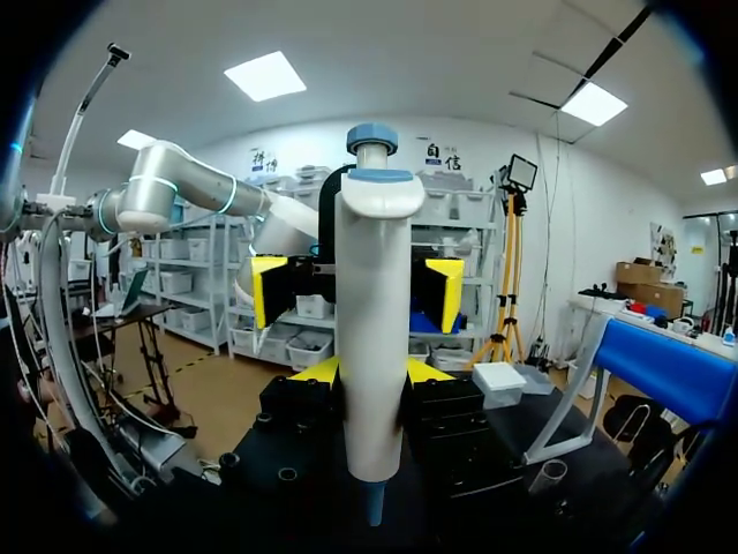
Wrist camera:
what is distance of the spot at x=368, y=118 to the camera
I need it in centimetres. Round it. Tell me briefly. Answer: Measured from the camera, the spot at x=368, y=118 is 229 centimetres away.
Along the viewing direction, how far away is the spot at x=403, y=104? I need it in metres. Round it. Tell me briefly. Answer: From where the picture was taken, the spot at x=403, y=104 is about 2.05 metres away.
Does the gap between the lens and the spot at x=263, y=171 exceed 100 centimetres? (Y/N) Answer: Y
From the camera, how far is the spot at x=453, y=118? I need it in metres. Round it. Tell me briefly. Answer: In this image, the depth of the spot at x=453, y=118 is roughly 2.17 metres.
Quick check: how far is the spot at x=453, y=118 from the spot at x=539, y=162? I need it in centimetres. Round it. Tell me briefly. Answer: distance from the spot at x=453, y=118 to the spot at x=539, y=162 is roughly 108 centimetres
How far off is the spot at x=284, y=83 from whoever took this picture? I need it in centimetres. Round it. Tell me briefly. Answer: The distance from the camera to the spot at x=284, y=83 is 161 centimetres.
